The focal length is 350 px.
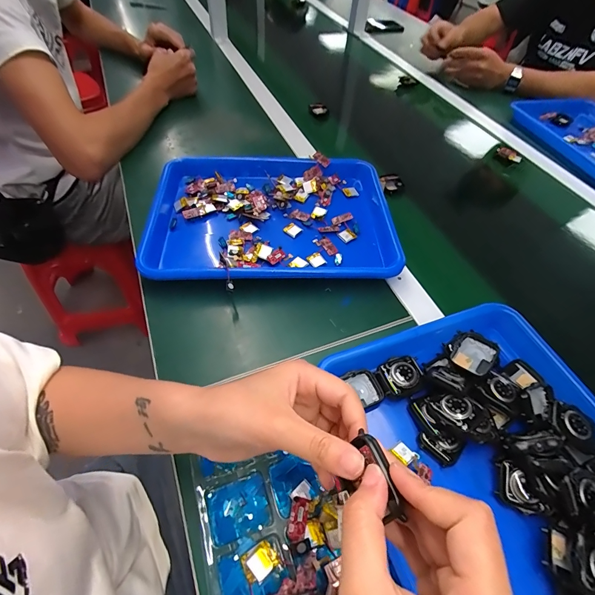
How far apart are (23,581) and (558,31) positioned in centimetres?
151.3

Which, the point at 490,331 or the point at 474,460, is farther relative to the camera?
the point at 490,331

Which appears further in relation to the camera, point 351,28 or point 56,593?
point 351,28

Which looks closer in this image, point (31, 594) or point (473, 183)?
point (31, 594)

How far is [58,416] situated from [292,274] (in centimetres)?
25.6

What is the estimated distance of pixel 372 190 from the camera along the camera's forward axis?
1.769ft

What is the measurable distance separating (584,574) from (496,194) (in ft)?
3.943

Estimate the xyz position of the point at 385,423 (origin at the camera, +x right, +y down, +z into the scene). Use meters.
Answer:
(0.084, 0.121, 0.331)

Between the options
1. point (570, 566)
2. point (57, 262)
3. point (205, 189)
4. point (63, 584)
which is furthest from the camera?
point (57, 262)

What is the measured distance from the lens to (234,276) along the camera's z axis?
1.341 ft

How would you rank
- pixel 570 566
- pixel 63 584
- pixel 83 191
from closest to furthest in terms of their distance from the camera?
pixel 63 584
pixel 570 566
pixel 83 191

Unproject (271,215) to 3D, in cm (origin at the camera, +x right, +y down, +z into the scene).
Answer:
(-3.8, -11.8, 49.7)

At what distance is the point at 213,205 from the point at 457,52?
2.486 feet

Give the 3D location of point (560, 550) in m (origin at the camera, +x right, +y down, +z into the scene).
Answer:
(0.195, 0.188, 0.257)

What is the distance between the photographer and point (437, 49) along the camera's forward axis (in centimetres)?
88.0

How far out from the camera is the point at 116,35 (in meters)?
1.004

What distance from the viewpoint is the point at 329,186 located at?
534 mm

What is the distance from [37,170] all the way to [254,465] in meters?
0.825

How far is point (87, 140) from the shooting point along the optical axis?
1.741ft

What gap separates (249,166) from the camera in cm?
54.8

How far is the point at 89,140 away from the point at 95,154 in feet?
0.115

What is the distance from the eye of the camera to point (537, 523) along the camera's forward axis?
27.3 cm

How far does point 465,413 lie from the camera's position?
0.973 feet
